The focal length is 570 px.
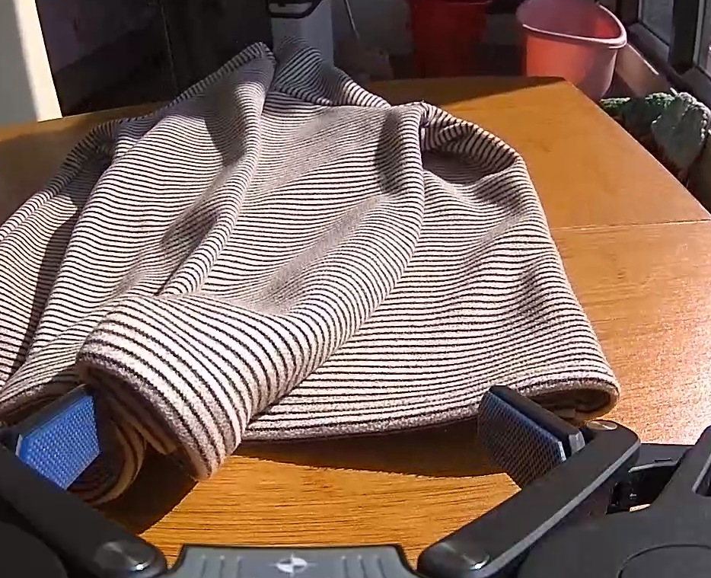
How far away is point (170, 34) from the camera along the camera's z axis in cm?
159.8

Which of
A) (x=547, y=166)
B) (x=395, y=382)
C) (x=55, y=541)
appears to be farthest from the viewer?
(x=547, y=166)

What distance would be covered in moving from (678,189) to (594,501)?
33.4 centimetres

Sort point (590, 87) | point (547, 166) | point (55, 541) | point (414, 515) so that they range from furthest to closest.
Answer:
point (590, 87) → point (547, 166) → point (414, 515) → point (55, 541)

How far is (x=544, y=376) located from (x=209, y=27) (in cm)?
184.8

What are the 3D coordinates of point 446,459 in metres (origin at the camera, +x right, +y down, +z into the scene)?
(0.032, 0.059, 0.191)

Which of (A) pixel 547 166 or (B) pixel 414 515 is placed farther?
(A) pixel 547 166

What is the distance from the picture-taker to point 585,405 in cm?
18.5

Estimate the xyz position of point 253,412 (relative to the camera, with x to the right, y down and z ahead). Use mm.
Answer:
(-32, 40, 178)

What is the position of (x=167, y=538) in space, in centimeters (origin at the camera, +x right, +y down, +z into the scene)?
(-5.9, 8.3, 16.6)

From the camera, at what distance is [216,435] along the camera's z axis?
16.1cm

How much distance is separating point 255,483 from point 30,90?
3.073 feet

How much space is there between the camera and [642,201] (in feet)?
1.072

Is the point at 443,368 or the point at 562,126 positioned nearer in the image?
the point at 443,368

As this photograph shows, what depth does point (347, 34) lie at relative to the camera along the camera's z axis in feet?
7.254

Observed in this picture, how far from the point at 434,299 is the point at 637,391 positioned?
94 millimetres

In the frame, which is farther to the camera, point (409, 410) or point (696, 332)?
point (696, 332)

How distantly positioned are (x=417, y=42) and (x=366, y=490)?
7.224ft

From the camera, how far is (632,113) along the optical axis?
1.494 m

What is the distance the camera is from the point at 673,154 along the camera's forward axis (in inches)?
52.07

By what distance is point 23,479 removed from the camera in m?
0.069

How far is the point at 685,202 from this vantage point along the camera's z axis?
0.326 meters

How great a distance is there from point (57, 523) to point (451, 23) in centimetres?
223.2
